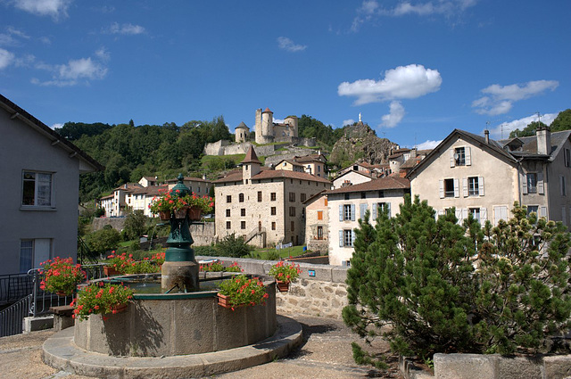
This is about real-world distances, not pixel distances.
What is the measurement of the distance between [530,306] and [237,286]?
14.3ft

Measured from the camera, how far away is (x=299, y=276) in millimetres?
11211

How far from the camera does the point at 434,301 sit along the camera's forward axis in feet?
17.4

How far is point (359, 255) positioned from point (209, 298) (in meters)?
2.71

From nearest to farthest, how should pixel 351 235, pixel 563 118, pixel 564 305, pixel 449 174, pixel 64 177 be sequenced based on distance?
pixel 564 305, pixel 64 177, pixel 449 174, pixel 351 235, pixel 563 118

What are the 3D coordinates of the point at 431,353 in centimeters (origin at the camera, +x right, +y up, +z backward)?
(223, -251, -624)

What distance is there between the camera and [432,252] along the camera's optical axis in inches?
225

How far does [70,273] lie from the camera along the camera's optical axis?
896cm

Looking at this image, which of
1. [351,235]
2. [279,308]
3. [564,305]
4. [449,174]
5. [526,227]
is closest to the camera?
[564,305]

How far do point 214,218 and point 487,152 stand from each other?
51972mm

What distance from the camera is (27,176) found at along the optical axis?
1566cm

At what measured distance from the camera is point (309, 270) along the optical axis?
11.0m

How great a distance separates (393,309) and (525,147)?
3410 cm

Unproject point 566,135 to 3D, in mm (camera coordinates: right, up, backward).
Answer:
(23345, 4440, -33812)

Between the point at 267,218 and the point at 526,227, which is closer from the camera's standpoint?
the point at 526,227

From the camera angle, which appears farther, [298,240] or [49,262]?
[298,240]

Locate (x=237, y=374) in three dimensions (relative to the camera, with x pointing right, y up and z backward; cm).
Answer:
(-76, -294, -646)

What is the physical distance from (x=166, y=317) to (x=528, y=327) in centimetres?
537

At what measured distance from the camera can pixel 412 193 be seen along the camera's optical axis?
3594 centimetres

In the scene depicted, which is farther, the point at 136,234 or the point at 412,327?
the point at 136,234

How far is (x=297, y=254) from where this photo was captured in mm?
48000

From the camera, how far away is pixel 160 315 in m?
6.85

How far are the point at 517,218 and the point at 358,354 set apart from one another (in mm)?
3081
